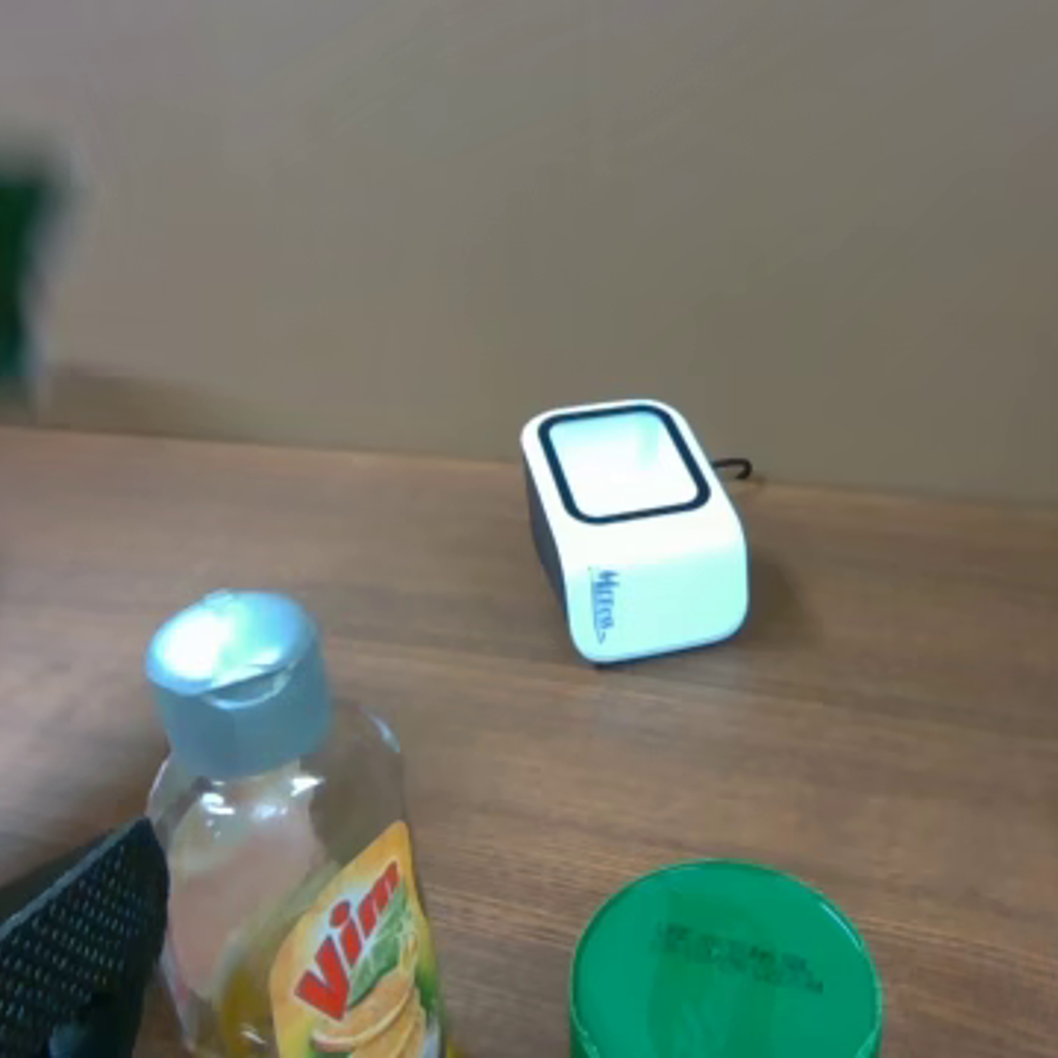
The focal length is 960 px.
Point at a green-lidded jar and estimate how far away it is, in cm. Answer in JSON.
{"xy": [724, 971], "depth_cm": 20.2}
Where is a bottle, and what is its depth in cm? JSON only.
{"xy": [298, 971], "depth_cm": 19.2}
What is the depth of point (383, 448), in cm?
71.0
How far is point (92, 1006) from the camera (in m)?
0.083
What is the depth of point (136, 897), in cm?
8.9
